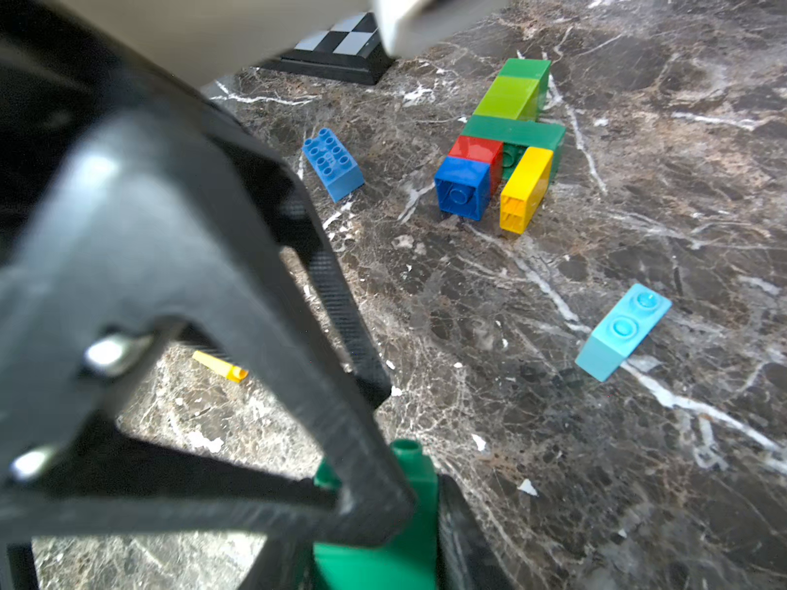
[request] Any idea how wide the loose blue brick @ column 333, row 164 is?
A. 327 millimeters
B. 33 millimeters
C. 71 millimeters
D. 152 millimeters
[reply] B. 33 millimeters
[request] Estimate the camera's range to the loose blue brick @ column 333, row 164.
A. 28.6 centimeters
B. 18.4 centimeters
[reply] A. 28.6 centimeters
